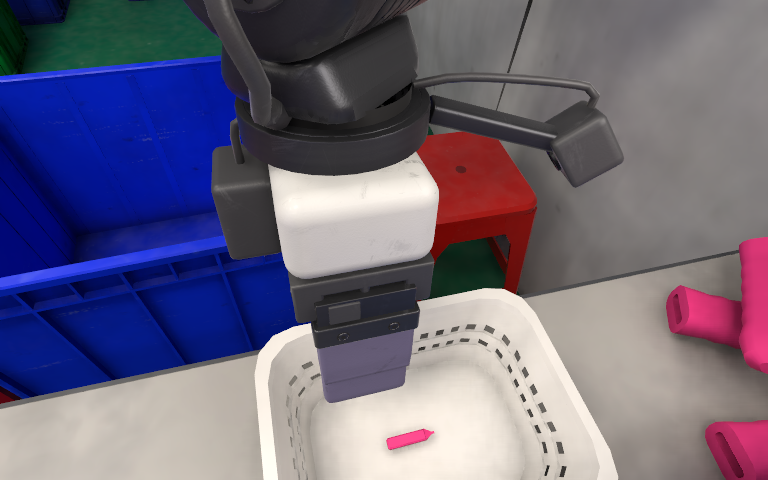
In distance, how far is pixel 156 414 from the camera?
33.4 centimetres

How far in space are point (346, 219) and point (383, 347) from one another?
6.8cm

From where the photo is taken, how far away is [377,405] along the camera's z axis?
1.136 ft

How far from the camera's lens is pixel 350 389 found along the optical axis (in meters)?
0.20

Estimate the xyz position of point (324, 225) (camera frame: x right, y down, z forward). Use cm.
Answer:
(-1.8, -0.4, 13.6)

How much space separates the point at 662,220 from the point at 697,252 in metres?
0.08

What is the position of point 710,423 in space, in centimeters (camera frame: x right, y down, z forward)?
(26.3, 14.8, 35.7)

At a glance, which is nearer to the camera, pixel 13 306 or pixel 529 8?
pixel 13 306

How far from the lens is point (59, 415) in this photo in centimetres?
33.0

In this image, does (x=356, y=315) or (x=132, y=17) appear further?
(x=132, y=17)

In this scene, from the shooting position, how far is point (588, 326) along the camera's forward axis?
1.336ft

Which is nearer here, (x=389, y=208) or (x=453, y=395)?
(x=389, y=208)

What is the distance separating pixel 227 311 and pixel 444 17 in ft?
4.24

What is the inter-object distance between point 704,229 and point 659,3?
0.36 metres

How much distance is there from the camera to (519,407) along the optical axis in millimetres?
340

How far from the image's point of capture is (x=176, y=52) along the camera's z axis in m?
2.03

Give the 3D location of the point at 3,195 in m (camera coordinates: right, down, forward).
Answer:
(-0.580, -0.068, 0.674)

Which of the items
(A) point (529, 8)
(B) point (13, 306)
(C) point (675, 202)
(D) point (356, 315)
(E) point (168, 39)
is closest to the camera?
(D) point (356, 315)

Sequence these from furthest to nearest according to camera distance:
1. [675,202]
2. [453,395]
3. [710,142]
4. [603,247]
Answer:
[603,247] > [675,202] > [710,142] > [453,395]

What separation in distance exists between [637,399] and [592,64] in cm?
71.8

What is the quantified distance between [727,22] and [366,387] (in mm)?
728

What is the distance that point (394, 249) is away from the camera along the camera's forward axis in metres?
0.15

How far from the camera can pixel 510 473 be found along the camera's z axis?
0.32 meters
